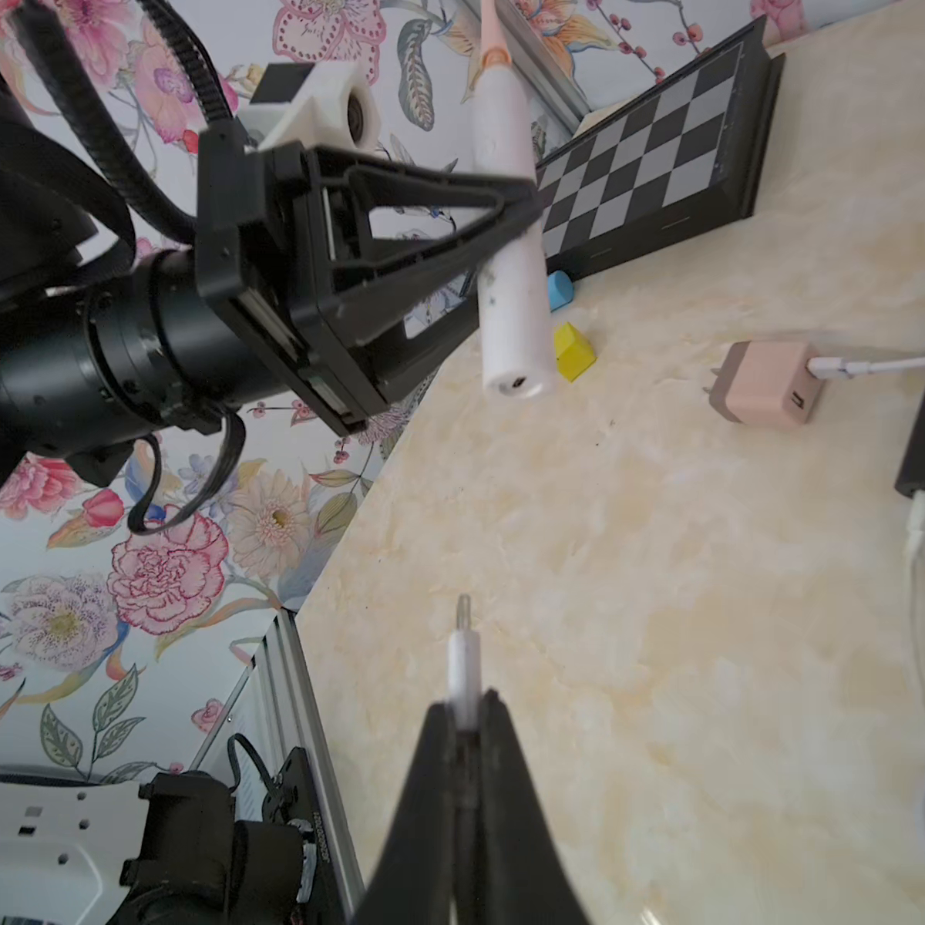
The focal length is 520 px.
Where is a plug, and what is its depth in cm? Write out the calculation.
Location: (767, 390)
Endpoints: (763, 425), (764, 341)
Span in pixels = sqrt((764 - 763)^2 + (425 - 341)^2) = 84 px
Real span: about 4.4 cm
Distance = focal length * real span / span in pixels = 520 * 4.4 / 84 = 27.2 cm
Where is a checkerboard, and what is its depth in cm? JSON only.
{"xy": [633, 175], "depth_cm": 44.4}
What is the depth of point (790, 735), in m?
0.231
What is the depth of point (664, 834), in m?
0.251
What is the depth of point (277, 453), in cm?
65.7
